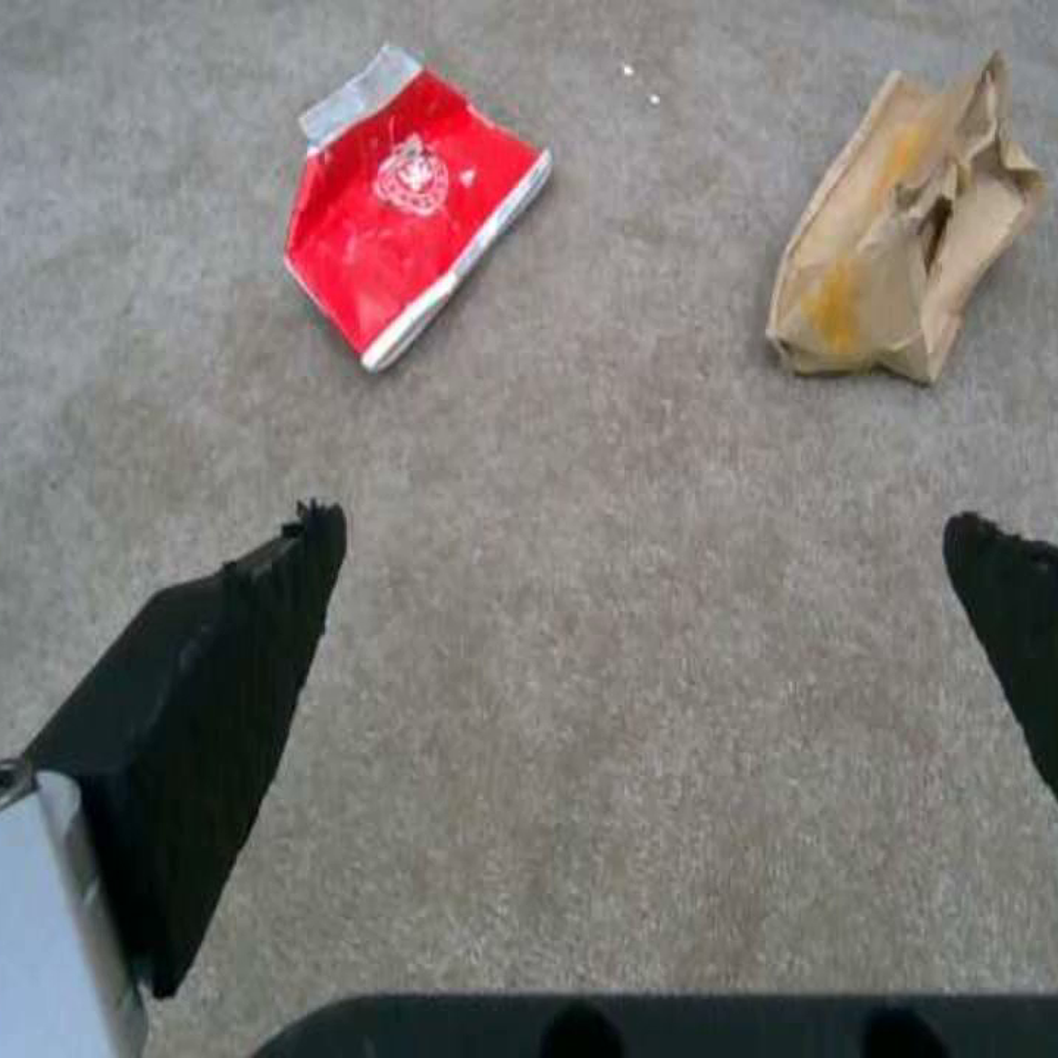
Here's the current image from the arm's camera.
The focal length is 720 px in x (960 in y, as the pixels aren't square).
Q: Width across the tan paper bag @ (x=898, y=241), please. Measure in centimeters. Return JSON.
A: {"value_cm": 9.8}
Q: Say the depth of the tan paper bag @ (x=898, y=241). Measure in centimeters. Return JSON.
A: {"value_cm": 33.9}
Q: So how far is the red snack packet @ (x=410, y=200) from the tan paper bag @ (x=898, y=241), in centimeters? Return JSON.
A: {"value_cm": 25.2}
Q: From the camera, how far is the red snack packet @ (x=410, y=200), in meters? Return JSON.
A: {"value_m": 0.390}
